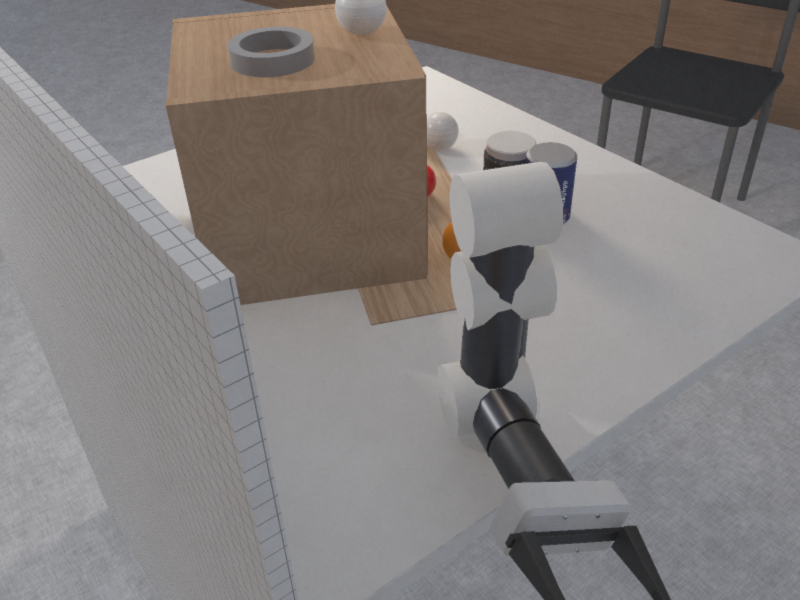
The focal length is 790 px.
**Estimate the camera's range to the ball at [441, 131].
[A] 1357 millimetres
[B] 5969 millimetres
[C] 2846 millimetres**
A

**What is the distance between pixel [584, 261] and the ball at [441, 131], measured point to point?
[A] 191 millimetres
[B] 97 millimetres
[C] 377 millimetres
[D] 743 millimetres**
C

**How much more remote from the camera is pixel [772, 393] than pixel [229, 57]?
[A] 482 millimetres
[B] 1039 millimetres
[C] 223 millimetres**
B

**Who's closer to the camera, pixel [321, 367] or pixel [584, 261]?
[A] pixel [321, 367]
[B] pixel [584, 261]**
A

